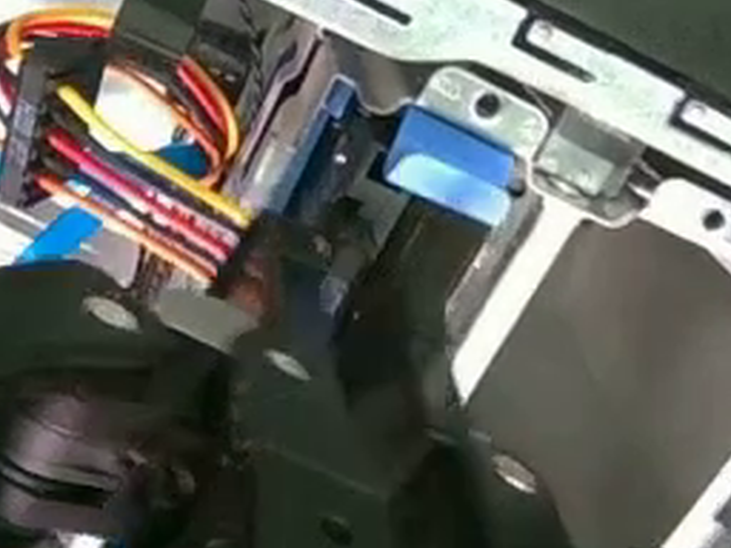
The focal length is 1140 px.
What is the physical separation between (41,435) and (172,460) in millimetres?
14

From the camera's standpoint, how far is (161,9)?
5.29 inches

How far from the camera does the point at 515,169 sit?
0.518 ft

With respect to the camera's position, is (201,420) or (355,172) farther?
(355,172)

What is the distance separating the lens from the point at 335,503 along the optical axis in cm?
9.4

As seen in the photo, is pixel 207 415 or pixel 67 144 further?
pixel 67 144

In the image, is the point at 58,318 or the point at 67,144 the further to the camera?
the point at 67,144

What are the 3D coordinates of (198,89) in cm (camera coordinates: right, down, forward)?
(-3.1, -3.4, 21.1)

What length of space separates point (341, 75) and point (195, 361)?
0.209ft

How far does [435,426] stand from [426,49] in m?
0.045

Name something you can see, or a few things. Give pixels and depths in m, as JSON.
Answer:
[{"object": "disk", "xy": [449, 166], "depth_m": 0.150}]

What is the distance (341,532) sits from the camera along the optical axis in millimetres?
91

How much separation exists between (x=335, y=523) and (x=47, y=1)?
0.239 metres

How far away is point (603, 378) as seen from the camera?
0.259 m

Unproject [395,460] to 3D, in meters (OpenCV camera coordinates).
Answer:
(0.003, 0.022, 0.130)

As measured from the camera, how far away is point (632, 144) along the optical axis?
0.539ft

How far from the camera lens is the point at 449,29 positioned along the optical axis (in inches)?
5.45

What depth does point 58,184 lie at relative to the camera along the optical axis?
6.40 inches
